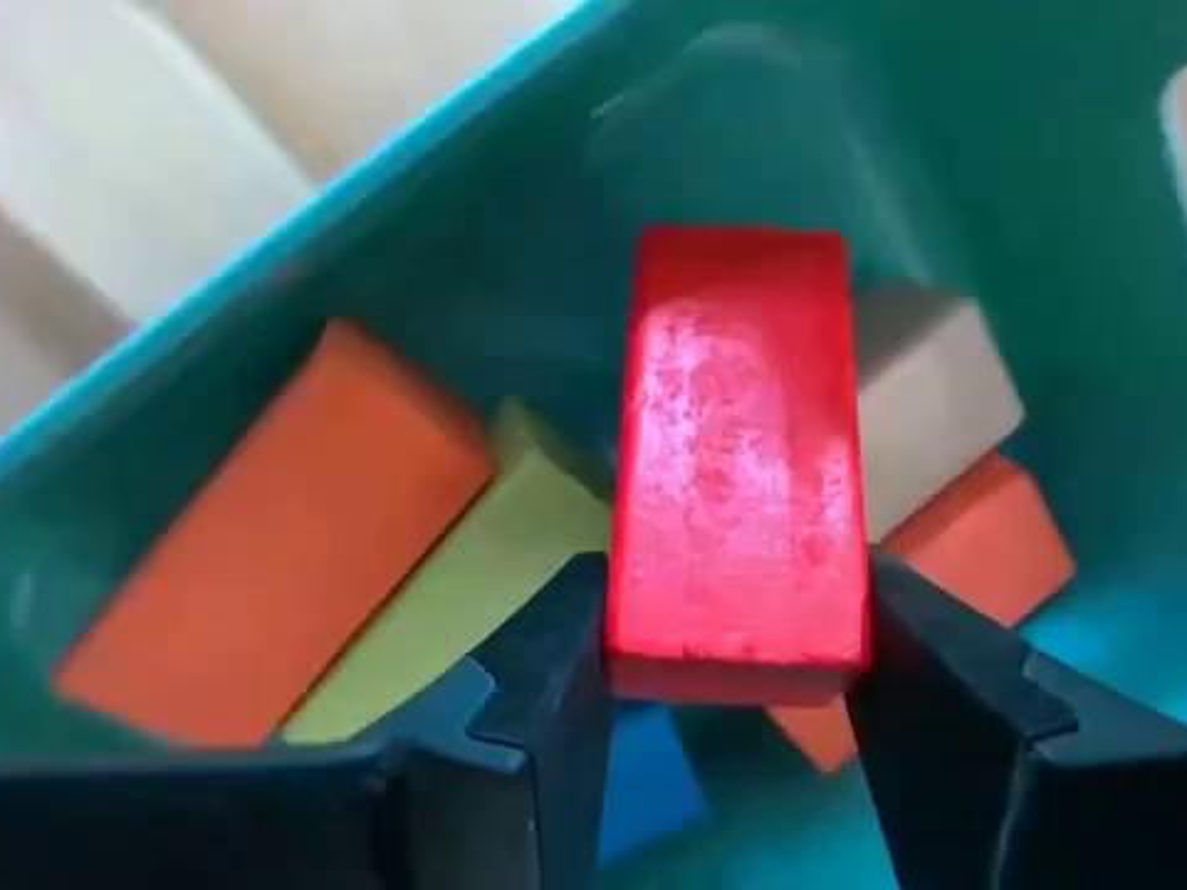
**Question:** If a laser dot intended for the red bar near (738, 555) fell on the yellow-green block near (535, 520), would the dot be off to the left or right of where it should be?
**Answer:** left

**Question:** A person facing the same way as the camera: which side of the yellow-green block near (535, 520) is the red bar on for them, left or right?
**Answer:** right

